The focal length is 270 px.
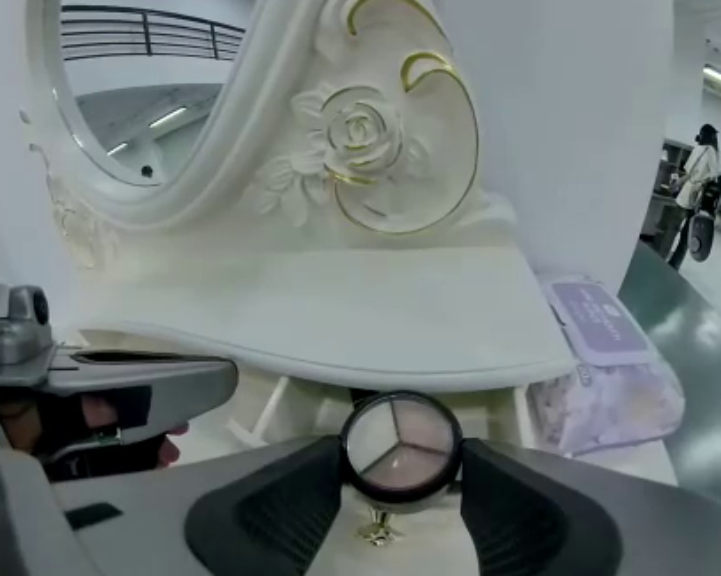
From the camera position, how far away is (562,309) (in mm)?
166

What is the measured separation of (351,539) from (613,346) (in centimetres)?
21.3

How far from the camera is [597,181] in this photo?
0.579ft

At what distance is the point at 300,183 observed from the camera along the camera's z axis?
0.222 meters

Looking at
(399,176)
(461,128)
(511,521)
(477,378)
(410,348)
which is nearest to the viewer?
(511,521)

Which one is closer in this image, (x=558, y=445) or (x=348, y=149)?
(x=558, y=445)

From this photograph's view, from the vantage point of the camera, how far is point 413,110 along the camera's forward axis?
0.543ft

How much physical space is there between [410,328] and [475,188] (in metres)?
0.116

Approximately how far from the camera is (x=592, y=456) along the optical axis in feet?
0.412

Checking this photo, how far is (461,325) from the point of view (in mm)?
143

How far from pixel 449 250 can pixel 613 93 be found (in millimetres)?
201

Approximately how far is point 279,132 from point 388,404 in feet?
0.704

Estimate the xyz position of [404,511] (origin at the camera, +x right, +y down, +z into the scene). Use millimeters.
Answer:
(14, 85, 81)

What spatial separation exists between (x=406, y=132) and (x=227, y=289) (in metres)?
0.191

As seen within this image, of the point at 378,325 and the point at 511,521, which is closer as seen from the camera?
the point at 511,521

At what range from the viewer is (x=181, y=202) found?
24.8cm

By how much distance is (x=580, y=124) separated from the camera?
6.21 inches

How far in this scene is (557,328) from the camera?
12.5cm

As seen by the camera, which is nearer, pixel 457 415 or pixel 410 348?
pixel 410 348

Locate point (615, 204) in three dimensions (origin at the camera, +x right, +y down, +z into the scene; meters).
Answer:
(0.236, -0.085, 0.181)

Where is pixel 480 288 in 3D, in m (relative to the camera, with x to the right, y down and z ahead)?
(0.080, -0.001, 0.168)

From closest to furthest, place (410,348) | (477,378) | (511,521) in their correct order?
1. (511,521)
2. (477,378)
3. (410,348)

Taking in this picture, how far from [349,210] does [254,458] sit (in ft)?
0.624
